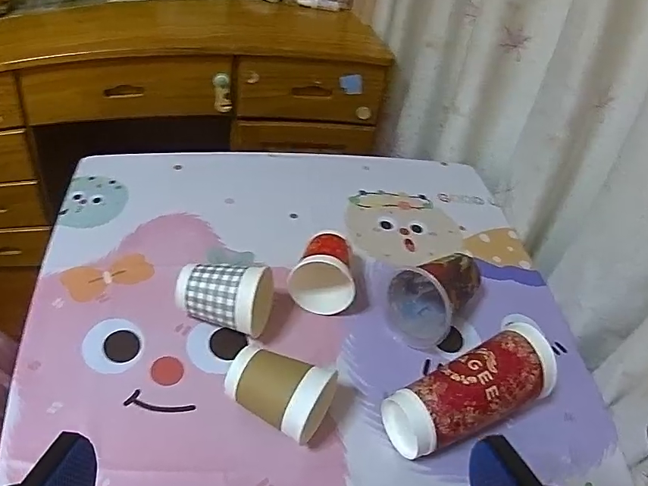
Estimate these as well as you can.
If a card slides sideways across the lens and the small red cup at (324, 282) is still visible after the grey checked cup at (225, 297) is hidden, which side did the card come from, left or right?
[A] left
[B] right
A
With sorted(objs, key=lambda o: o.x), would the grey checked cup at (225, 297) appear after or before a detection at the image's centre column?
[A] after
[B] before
B
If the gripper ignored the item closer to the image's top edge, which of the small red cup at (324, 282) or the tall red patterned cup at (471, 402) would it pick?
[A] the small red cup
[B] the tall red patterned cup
B
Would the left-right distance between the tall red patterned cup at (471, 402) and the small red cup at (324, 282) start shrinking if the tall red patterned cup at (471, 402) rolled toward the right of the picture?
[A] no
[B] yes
A
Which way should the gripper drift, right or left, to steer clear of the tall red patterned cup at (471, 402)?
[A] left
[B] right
A
